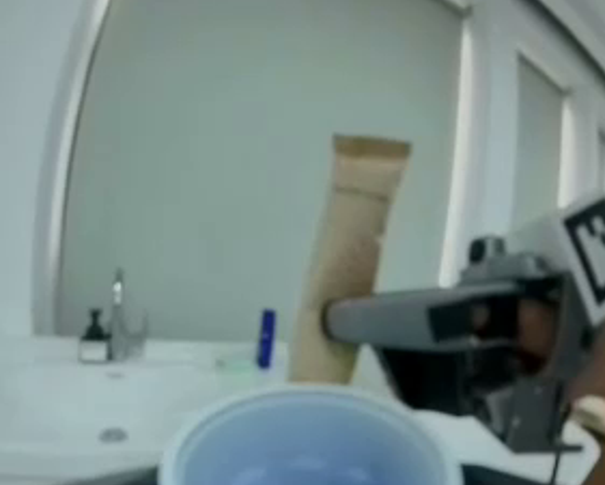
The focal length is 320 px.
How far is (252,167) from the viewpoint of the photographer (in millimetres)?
1122

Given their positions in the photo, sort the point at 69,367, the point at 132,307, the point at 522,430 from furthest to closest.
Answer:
the point at 132,307 > the point at 69,367 > the point at 522,430

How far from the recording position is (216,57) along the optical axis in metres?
1.075

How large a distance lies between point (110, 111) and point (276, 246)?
2.337 ft

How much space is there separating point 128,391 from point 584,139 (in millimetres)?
2730

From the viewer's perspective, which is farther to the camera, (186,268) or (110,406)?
(186,268)

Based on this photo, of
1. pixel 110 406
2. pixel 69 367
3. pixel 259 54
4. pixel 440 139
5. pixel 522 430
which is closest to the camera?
pixel 522 430

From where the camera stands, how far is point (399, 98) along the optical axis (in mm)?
1358

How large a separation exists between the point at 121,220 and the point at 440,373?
1022 mm

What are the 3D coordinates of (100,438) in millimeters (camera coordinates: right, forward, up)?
(-379, 467, -345)

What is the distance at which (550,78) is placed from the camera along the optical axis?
1.771m

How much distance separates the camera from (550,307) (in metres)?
0.145

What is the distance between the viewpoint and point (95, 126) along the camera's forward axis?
93.0 centimetres

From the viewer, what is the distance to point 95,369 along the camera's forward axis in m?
0.688

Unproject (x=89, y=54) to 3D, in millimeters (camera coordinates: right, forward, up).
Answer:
(-682, 915, 641)

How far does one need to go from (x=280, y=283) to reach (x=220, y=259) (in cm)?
23.2

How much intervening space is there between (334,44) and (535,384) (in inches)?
55.27

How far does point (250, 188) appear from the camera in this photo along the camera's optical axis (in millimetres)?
1119

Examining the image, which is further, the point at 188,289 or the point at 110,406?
the point at 188,289

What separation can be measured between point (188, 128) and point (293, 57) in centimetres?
48.3

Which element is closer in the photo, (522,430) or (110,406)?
(522,430)

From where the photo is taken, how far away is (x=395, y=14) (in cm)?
136.0

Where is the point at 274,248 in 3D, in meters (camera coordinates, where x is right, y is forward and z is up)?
(-0.099, 1.147, -0.021)
